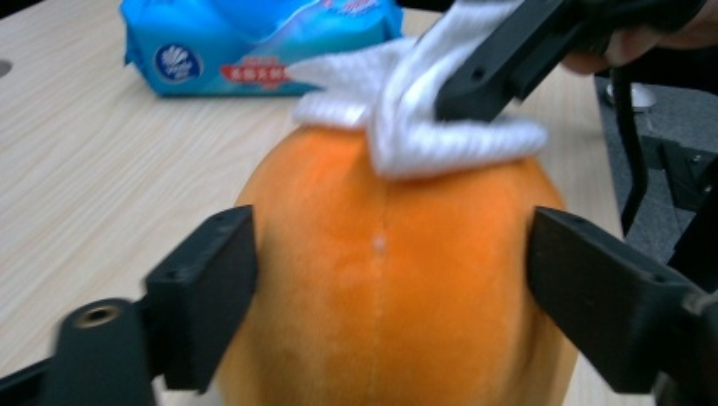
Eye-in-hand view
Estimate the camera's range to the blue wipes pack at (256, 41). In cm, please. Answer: about 25.9 cm
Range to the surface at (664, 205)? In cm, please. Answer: about 106.1 cm
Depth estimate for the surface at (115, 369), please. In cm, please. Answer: about 4.9 cm
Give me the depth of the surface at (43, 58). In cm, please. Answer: about 34.0 cm
